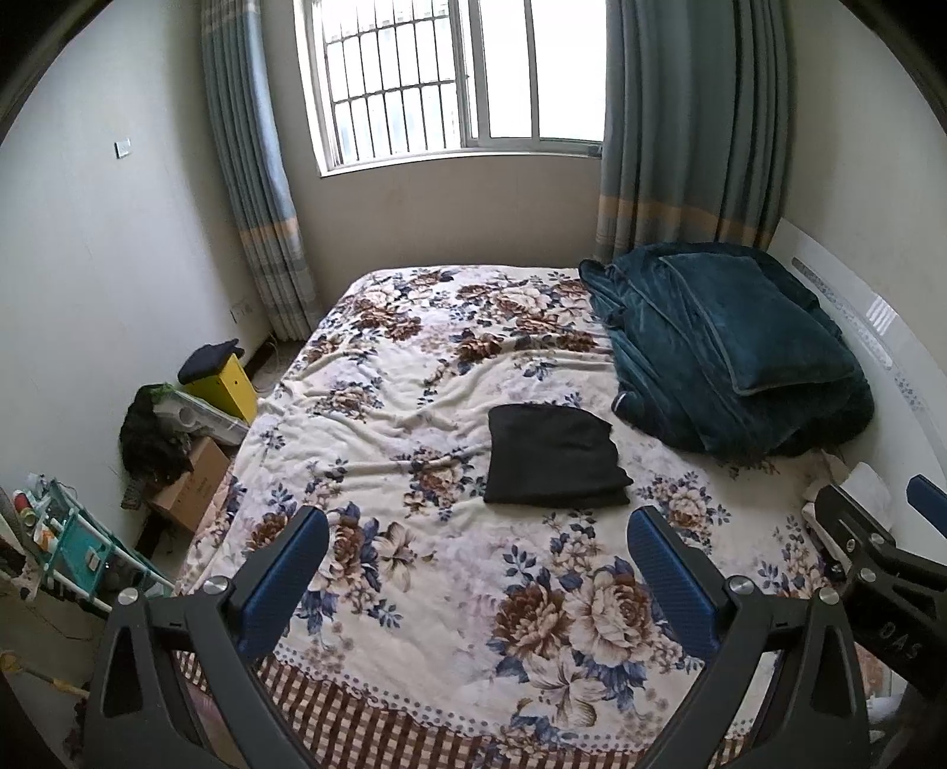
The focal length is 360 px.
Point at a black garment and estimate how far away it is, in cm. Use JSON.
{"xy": [554, 456], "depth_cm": 76.3}
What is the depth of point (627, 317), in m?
1.02
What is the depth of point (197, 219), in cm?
120.5
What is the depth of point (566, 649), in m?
0.51
